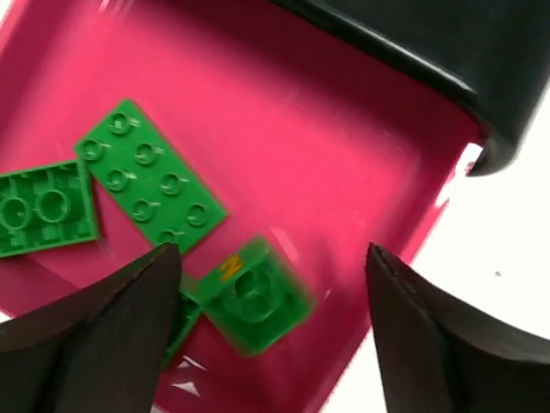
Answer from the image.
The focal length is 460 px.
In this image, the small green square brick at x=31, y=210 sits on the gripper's left.
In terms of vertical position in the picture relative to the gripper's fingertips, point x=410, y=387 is further down.
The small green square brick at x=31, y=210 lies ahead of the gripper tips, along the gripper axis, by 29 mm.
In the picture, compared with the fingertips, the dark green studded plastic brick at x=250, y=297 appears lower.
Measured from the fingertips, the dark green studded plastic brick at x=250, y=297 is 39 mm away.
